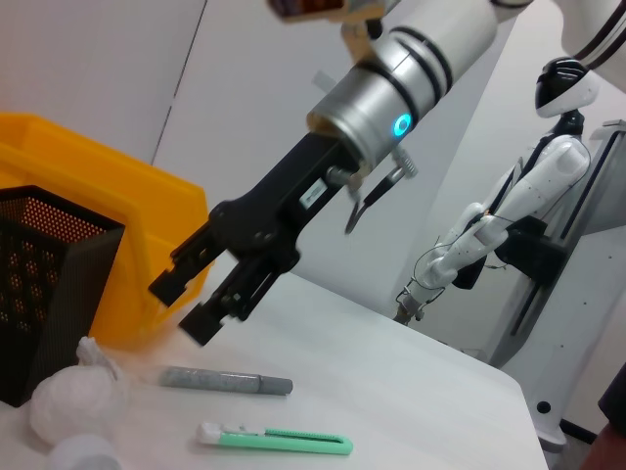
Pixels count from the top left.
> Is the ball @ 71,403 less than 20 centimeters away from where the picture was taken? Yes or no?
no
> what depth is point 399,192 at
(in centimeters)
The camera is 83.1 centimeters from point 399,192.
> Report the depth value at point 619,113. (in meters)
Around 2.454 meters.
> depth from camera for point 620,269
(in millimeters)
Roughly 1910 millimeters from the viewpoint.
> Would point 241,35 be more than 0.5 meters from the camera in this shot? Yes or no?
yes
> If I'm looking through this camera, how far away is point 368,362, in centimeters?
Maybe 64.9 centimeters.
